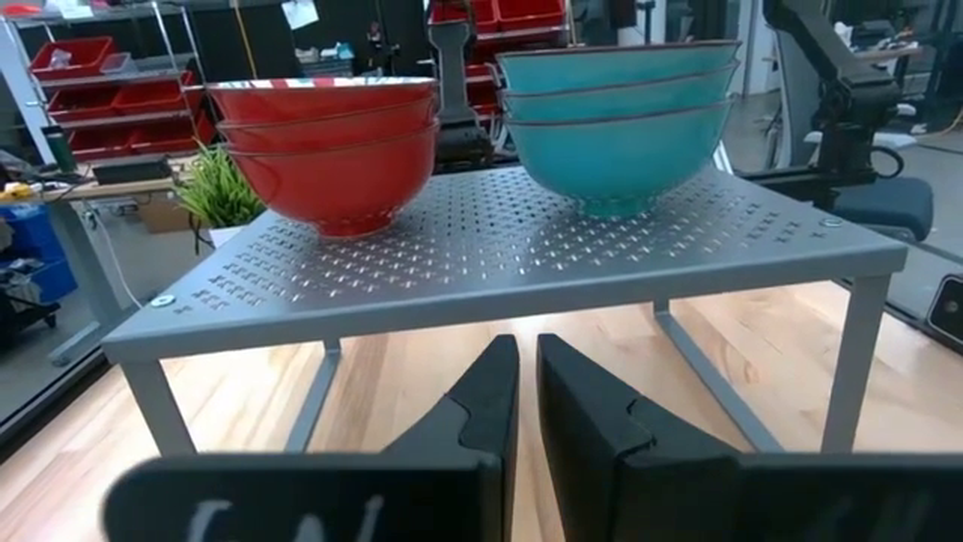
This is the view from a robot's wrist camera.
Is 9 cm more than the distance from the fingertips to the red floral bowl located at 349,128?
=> no
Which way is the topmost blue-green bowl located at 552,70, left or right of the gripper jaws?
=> The topmost blue-green bowl located at 552,70? right.
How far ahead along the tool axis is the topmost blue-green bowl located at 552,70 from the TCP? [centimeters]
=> Close to 13.2 cm.
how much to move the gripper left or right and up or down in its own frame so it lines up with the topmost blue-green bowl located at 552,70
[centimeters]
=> Move 1.9 cm right and 6.7 cm up.
